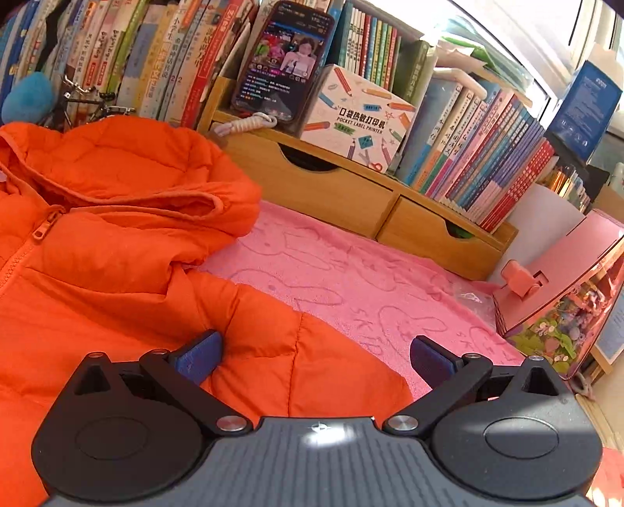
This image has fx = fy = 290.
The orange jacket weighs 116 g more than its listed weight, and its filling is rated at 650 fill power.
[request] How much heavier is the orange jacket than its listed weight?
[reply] The orange jacket is 116 g heavier than its listed weight.
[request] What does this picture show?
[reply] It shows a gripper over an orange padded jacket on a pink cloth, in front of a wooden shelf unit lined with books.
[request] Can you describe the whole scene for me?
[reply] A puffy orange jacket lies on a pink patterned cloth, with a black and grey gripper reaching in from the bottom edge. Behind it is a wooden shelf unit with drawers, topped with rows of books, a phone and a white box printed with stationery. A pink case with a clear, colourful front stands on the right, near a window.
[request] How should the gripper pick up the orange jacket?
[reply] Pinch a fold of the puffy fabric gently and lift slowly, keeping the jaws clear of the zip.
[request] How far is the wooden two-drawer desk shelf @ (351, 194) away from the point @ (355, 121) (inches)? Format: JSON
[reply] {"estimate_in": 3.5}
[request] Let me know the depth of the point @ (355, 121). (in inches) Format: JSON
[reply] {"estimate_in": 11.6}
[request] Please verify whether the lens is less than 6 in from the wooden two-drawer desk shelf @ (351, 194). Format: JSON
[reply] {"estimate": false}
